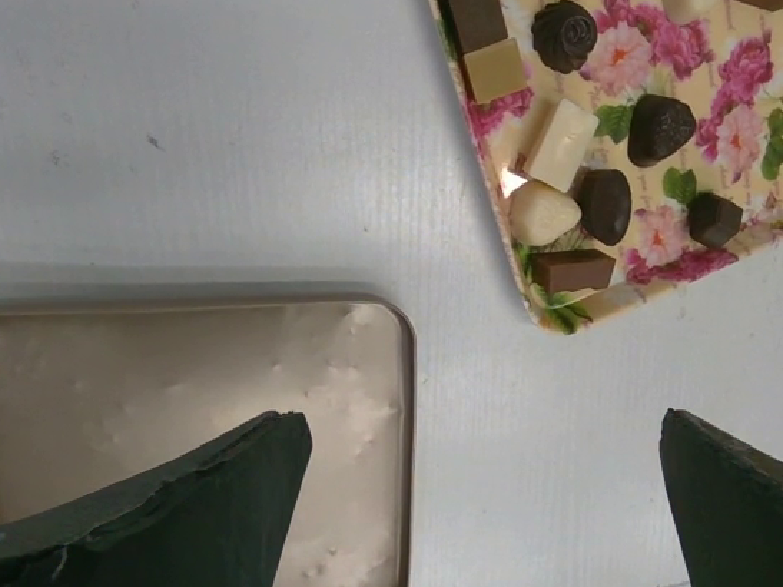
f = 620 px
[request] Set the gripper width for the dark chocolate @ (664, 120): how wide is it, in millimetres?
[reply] About 29 mm
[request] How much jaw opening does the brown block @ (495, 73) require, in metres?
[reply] About 0.024 m
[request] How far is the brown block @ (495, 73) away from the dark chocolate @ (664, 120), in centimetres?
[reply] About 8.6 cm
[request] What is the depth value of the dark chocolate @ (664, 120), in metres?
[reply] About 0.289 m
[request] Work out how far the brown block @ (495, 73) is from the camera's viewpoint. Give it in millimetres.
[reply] About 258 mm
